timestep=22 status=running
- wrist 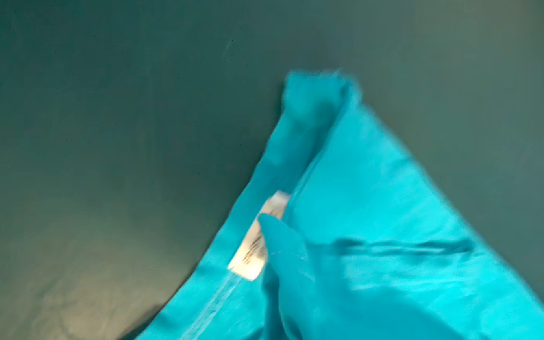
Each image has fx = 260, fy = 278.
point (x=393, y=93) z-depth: 152 mm
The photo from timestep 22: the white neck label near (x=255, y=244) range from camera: 142 mm
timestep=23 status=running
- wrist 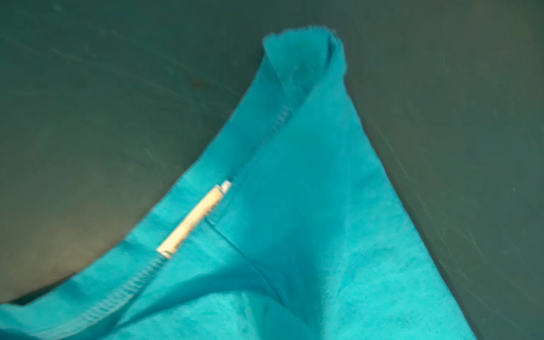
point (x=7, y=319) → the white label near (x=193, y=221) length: 87 mm
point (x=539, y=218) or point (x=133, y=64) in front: Point (x=133, y=64)
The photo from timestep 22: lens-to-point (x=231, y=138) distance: 139 mm
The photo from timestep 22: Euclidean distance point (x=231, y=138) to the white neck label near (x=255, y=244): 53 mm
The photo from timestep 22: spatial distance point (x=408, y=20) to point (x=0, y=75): 193 mm
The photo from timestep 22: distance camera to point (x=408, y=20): 151 mm
